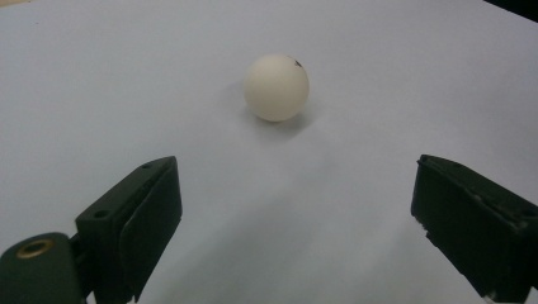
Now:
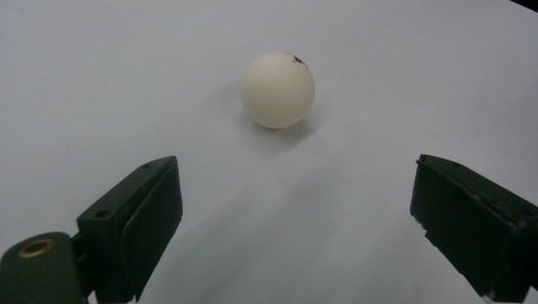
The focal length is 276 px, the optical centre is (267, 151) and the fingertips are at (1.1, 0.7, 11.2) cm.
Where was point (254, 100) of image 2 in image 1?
[255, 97]
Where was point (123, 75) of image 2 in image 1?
[130, 79]
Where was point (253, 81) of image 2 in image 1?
[254, 80]
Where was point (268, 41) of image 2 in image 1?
[267, 44]
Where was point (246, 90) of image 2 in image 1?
[250, 90]
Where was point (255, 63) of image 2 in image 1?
[257, 65]
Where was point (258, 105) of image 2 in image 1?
[259, 102]
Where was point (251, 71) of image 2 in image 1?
[254, 73]
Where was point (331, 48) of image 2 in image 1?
[326, 48]
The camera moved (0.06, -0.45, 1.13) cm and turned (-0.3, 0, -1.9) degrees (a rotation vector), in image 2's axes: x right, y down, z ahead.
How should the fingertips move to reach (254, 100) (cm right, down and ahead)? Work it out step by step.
Same point in image 1: (255, 97)
Lens distortion: small
Corrected for the turn = (255, 97) rotated by (0.3, 0, 1.9) degrees = (257, 95)
Shift in y = 95 − 100 = -5 px, too small to triangulate
Estimated depth ≈ 13.9 cm
Right of the camera = (x − centre x) × depth ÷ focal length = (254 − 267) × 13.9 ÷ 276 = -0.7 cm
Down from the camera = (y − centre y) × depth ÷ focal length = (100 − 151) × 13.9 ÷ 276 = -2.6 cm
Offset = (right, down, depth) − fingertips = (-0.7, -2.6, 13.9) − (1.1, 0.7, 11.2) = (-1.8, -3.3, 2.7) cm
Would closing now pinch that exact spot? no
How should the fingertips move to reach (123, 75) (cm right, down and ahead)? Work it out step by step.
Same point in image 1: (130, 79)
Lens distortion: small
Corrected for the turn = (130, 79) rotated by (0.3, 0, 1.9) degrees = (132, 73)
Shift in x = 132 − 123 = 9 px, too small to triangulate
Estimated depth ≈ 16.9 cm
Right of the camera = (x − centre x) × depth ÷ focal length = (123 − 267) × 16.9 ÷ 276 = -8.8 cm
Down from the camera = (y − centre y) × depth ÷ focal length = (75 − 151) × 16.9 ÷ 276 = -4.7 cm
Offset = (right, down, depth) − fingertips = (-8.8, -4.7, 16.9) − (1.1, 0.7, 11.2) = (-9.9, -5.4, 5.7) cm
Would closing now pinch that exact spot? no
